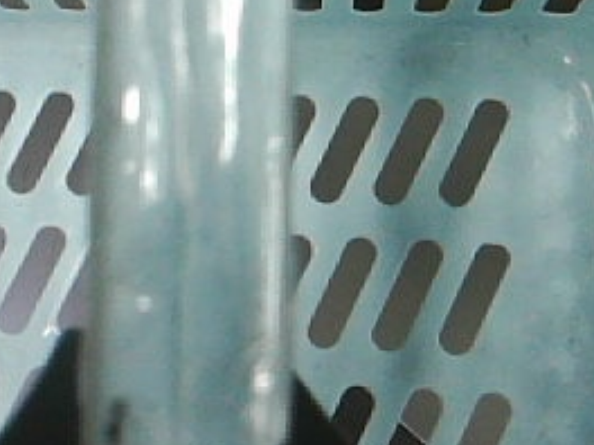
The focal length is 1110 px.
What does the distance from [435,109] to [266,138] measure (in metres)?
0.243

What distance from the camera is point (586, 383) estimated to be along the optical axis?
1.030 ft

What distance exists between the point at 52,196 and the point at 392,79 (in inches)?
4.06

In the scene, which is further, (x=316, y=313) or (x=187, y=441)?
(x=316, y=313)

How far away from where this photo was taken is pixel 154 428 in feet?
0.256

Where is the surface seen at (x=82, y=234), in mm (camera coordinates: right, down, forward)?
(-63, 4, 326)

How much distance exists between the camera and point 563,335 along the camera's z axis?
31.6 centimetres

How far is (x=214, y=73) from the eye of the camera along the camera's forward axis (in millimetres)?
82

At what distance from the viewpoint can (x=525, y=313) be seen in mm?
316

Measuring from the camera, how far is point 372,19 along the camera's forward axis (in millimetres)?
310

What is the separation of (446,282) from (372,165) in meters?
0.038

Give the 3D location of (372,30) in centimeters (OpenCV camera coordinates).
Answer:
(2.1, -5.4, 31.6)

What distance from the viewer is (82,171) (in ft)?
1.063

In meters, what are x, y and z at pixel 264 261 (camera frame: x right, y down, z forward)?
(-0.002, 0.003, 0.082)

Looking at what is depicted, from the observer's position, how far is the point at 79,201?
324 millimetres

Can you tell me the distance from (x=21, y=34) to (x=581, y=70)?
0.523ft

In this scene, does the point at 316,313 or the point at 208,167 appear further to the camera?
the point at 316,313

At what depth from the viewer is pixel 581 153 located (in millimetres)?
318

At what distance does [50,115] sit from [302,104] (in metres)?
0.074

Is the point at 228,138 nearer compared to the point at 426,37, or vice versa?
the point at 228,138
